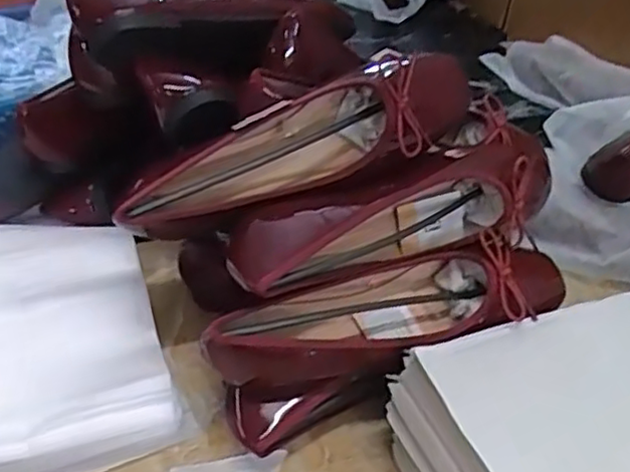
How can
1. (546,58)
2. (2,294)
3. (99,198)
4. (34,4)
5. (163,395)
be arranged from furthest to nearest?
(546,58)
(34,4)
(99,198)
(2,294)
(163,395)

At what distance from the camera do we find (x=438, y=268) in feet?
1.64

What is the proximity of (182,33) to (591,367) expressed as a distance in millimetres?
367

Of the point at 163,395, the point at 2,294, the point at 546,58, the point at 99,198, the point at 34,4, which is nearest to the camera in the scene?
the point at 163,395

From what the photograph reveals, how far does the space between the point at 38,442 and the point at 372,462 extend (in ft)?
0.74

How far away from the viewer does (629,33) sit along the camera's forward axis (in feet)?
3.05

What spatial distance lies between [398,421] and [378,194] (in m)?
0.15

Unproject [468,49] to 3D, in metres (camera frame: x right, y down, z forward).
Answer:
(0.265, -0.321, 1.185)

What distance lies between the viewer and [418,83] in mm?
470

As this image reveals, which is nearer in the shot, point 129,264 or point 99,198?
point 129,264

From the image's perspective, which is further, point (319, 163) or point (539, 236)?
point (539, 236)

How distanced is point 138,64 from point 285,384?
0.27 metres

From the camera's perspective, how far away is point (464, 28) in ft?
3.85

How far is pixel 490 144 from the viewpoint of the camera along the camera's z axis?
513 millimetres

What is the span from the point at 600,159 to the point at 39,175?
0.52 m

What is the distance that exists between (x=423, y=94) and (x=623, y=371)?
0.22m

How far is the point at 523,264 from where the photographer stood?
0.49m

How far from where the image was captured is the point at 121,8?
0.49m

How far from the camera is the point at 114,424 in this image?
0.44m

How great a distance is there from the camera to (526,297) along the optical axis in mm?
472

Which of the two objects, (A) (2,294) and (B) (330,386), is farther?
(A) (2,294)

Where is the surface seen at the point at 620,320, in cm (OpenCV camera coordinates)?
(20.4, 5.7, 46.5)

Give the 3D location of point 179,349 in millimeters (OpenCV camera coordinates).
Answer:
(-111, 93, 551)
